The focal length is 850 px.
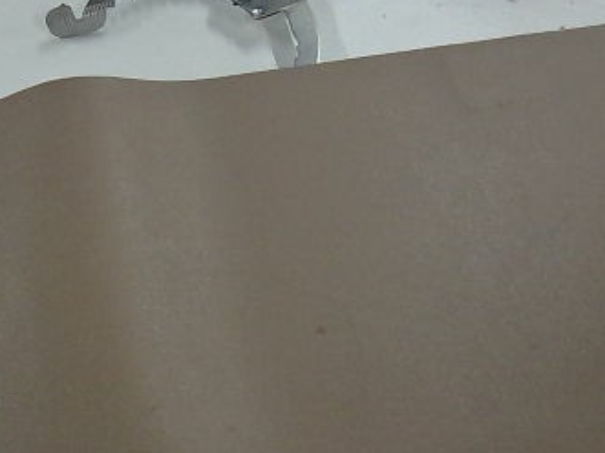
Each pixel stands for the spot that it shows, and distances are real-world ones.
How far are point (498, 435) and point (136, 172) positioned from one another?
0.512 feet

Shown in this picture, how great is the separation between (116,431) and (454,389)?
11.0cm

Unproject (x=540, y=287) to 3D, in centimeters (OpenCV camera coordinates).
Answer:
(8.2, 2.1, 30.7)

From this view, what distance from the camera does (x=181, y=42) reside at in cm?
49.2

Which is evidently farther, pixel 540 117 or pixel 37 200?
pixel 540 117

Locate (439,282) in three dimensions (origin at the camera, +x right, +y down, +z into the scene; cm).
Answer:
(4.8, 2.0, 30.5)

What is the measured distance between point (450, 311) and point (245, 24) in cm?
26.6

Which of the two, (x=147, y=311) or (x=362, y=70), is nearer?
(x=147, y=311)

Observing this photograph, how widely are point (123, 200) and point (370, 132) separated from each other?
0.10 metres

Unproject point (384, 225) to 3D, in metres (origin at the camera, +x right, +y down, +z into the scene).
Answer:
(0.030, 0.000, 0.315)

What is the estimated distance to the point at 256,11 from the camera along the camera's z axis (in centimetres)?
48.4

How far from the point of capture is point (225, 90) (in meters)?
0.34

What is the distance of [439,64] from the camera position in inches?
14.06

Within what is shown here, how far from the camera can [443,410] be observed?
0.28 m

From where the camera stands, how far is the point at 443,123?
0.34 metres

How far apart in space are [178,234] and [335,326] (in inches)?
2.56

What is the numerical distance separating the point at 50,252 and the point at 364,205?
0.381ft

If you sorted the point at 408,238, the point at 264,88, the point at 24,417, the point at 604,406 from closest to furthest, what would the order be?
the point at 24,417 → the point at 604,406 → the point at 408,238 → the point at 264,88

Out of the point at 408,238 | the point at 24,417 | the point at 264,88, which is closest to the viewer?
the point at 24,417

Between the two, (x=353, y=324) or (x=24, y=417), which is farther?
(x=353, y=324)

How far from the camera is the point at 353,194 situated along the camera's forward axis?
1.051 ft

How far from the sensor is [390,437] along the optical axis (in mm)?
274

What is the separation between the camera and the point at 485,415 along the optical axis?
28.1cm
